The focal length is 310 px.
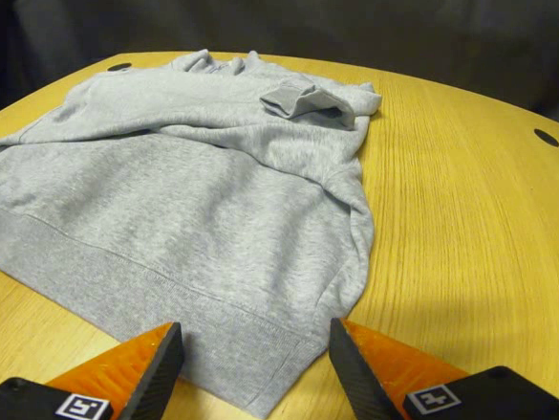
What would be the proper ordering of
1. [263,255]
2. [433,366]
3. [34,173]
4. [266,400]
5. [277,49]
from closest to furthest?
[433,366] < [266,400] < [263,255] < [34,173] < [277,49]

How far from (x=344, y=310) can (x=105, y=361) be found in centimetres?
13.3

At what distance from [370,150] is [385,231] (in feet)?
0.43

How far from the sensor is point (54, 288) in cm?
16.2

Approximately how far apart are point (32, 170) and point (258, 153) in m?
0.24

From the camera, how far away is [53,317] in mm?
150

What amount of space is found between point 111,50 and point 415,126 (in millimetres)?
878

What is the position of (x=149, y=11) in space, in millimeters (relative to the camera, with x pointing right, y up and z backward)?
(-330, 593, -594)

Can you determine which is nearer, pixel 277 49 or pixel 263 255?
pixel 263 255

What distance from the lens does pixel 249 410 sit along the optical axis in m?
0.12

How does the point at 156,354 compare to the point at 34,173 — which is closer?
the point at 156,354

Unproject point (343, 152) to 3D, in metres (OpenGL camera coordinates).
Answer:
(0.060, 0.059, -0.276)

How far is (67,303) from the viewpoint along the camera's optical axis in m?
0.16

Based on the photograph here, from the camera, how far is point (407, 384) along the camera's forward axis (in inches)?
3.33

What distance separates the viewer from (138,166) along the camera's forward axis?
10.19 inches

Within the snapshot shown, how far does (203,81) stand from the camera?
1.399 feet

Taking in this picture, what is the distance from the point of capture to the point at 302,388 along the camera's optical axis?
0.456 ft

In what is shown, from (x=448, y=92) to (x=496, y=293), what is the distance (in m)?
0.52

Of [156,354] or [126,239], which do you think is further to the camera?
[126,239]

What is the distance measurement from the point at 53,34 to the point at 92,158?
92.5 centimetres

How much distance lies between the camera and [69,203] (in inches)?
8.39

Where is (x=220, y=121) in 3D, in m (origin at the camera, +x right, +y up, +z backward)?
(-0.059, 0.100, -0.295)

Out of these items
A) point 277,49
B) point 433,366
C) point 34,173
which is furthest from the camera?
point 277,49
